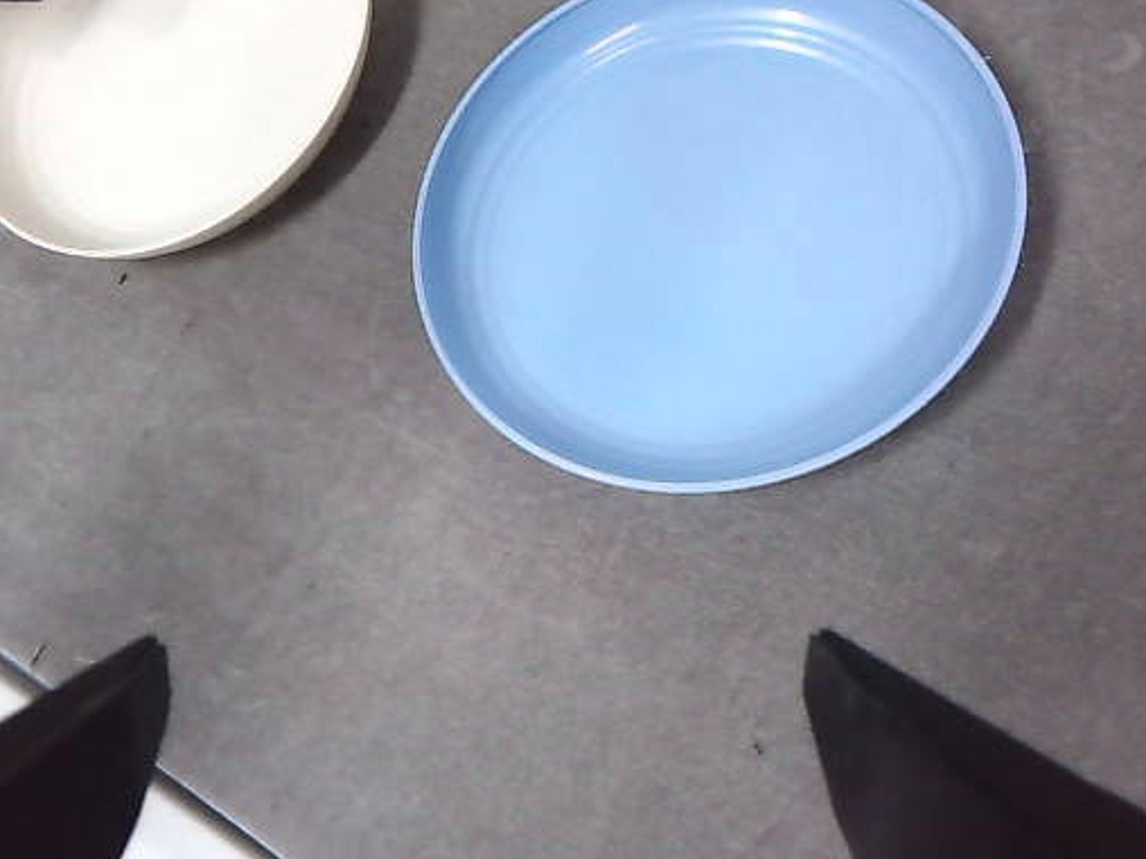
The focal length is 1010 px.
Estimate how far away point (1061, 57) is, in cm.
34.6
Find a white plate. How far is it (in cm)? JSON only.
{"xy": [145, 104], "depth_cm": 45.3}
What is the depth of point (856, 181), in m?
0.347
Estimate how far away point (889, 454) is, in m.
0.322
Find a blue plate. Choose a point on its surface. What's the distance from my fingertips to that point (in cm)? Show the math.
Where the fingertips would meet: at (495, 667), depth ≈ 12.3 cm
Blue plate: at (723, 213), depth ≈ 35.9 cm
Ahead = object depth - fingertip depth = 35.9 - 12.3 = 23.6 cm
Right of the fingertips ≈ 8.2 cm
Down from the fingertips ≈ -10.4 cm
Total distance = √(ahead² + right² + down²) = √(23.6² + 8.2² + (-10.4)²) = 27.1 cm
